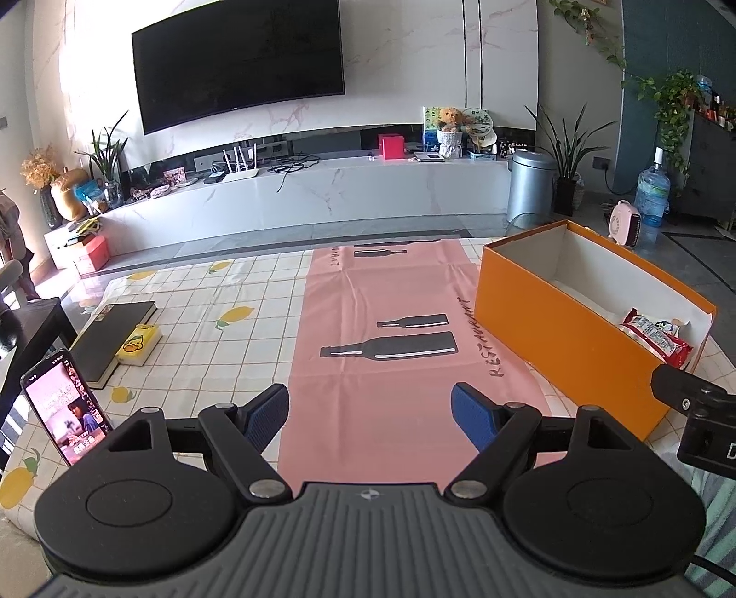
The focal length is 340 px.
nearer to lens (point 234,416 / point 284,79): point 234,416
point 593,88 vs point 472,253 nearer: point 472,253
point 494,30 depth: 1.41 metres
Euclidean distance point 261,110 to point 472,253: 1.64 metres
